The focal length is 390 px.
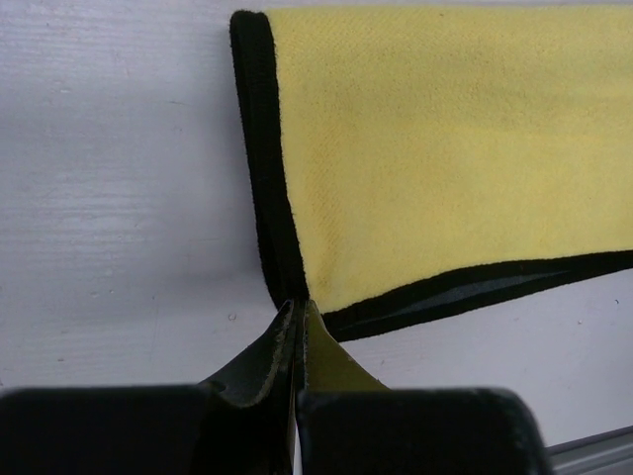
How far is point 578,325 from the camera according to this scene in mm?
259

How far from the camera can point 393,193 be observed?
0.177 m

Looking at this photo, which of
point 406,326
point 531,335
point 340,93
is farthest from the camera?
point 531,335

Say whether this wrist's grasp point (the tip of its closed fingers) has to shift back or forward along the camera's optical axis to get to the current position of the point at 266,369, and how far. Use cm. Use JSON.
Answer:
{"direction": "back", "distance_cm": 6.6}

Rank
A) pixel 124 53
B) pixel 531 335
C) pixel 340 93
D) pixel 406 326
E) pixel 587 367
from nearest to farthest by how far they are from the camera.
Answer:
pixel 124 53
pixel 340 93
pixel 406 326
pixel 531 335
pixel 587 367

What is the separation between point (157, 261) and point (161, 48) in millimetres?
83

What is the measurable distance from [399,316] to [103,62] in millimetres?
170

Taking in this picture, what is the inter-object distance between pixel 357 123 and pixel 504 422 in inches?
5.75

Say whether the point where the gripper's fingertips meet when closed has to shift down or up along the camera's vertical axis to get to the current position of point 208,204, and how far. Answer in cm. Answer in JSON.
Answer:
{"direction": "up", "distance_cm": 4.0}

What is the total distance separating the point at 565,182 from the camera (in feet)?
0.673

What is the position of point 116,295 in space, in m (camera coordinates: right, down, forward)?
(-0.088, 0.023, 0.162)

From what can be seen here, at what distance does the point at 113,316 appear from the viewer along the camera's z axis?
0.540 feet

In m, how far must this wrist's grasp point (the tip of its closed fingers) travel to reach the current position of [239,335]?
0.054

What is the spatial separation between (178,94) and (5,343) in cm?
12.3

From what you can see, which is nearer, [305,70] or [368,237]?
[305,70]

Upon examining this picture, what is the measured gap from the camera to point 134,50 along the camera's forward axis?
135mm

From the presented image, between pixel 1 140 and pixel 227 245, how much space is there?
87 millimetres

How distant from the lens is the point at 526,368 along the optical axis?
10.16 inches

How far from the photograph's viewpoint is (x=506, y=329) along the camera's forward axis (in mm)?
239

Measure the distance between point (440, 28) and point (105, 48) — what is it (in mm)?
129

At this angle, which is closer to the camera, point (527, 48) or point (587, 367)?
point (527, 48)

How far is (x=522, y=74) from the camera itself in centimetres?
17.4

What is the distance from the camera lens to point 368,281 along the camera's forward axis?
18.8 centimetres

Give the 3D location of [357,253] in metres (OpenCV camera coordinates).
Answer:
(0.016, 0.006, 0.181)

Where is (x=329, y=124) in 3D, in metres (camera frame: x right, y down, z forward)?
(0.003, -0.048, 0.159)

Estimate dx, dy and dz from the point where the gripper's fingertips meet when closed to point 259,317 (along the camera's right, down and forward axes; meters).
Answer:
(-0.022, 0.012, 0.037)

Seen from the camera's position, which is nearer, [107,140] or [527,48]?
[107,140]
